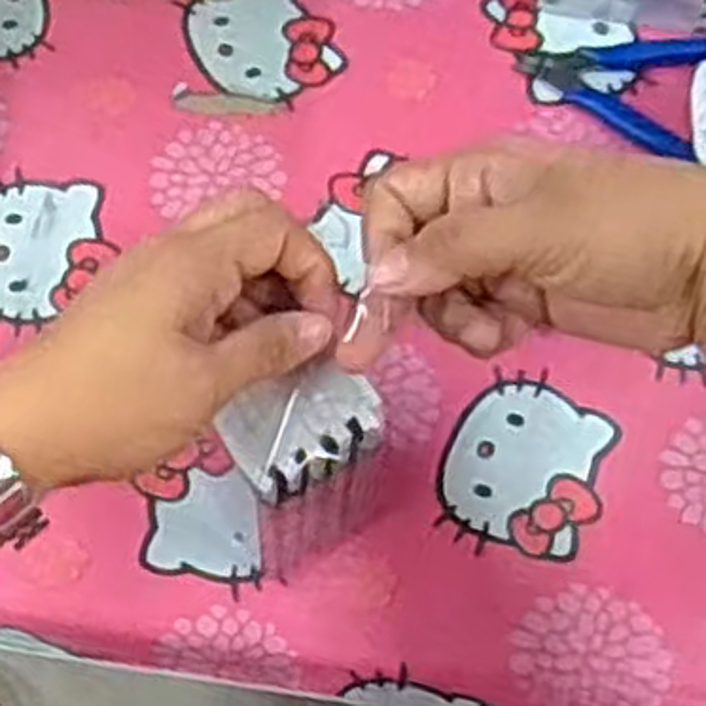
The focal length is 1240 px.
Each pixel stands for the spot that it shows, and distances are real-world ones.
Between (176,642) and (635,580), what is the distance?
206 millimetres

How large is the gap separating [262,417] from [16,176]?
0.255 meters

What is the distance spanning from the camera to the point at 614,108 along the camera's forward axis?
0.664m

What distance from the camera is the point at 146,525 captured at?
0.561 meters

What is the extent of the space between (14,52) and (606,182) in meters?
0.381

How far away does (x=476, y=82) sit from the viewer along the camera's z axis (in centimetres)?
66.1

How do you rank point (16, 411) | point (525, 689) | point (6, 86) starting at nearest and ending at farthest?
point (16, 411), point (525, 689), point (6, 86)

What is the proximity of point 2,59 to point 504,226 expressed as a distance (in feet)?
1.213

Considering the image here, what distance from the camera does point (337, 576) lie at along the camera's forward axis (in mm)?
561

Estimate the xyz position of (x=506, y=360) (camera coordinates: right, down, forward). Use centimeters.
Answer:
(7.2, 0.4, 60.2)

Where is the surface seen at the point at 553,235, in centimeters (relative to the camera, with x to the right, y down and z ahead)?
(6.1, -3.6, 39.1)

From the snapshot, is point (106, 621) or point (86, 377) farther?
point (106, 621)

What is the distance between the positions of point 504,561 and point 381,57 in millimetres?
275

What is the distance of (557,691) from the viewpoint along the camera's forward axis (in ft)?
1.815

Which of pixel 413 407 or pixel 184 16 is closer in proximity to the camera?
pixel 413 407

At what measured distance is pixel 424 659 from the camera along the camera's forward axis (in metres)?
0.550

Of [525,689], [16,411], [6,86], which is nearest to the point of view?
[16,411]

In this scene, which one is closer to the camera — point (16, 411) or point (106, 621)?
point (16, 411)

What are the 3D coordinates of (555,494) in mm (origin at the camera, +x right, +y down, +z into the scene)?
(92, 65, 580)

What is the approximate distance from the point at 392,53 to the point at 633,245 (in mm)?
309

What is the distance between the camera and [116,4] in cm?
66.9

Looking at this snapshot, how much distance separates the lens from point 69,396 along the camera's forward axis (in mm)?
376

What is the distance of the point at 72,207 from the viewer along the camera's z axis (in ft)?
2.040
